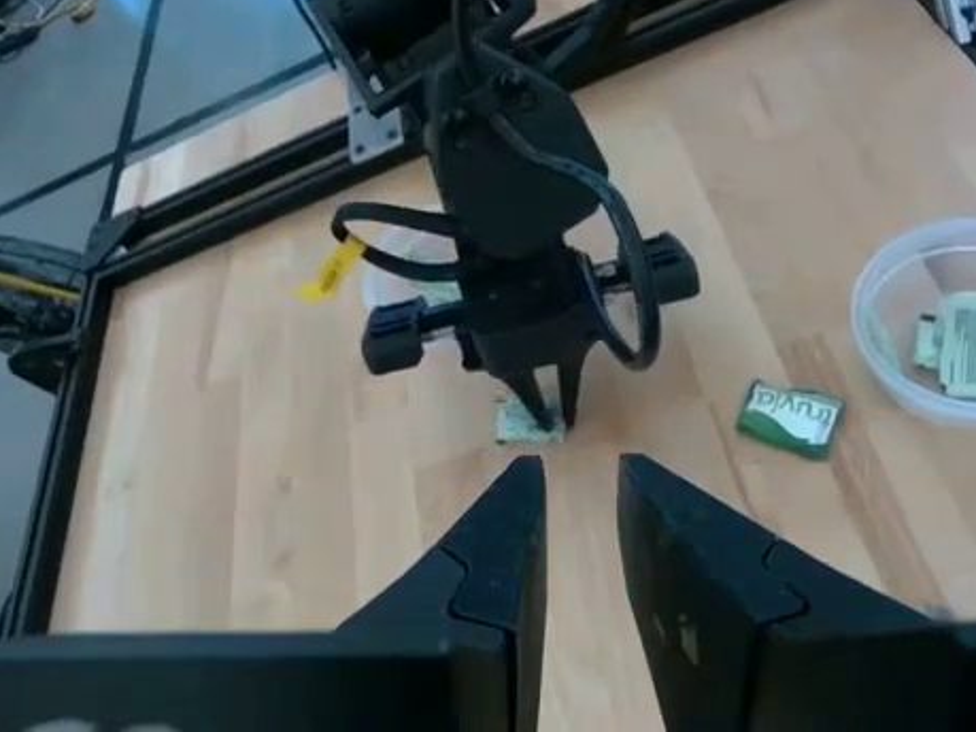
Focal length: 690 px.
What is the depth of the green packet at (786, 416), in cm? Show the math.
True span ~ 4.7 cm
Endpoints: (746, 403), (834, 432)
Span in pixels = sqrt((834 - 746)**2 + (432 - 403)**2) = 93 px
Distance from the camera = focal length * true span / span in pixels = 690 * 4.7 / 93 = 34.9 cm
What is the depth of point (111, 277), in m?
0.656
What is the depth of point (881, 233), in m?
0.411
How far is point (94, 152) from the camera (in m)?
2.811
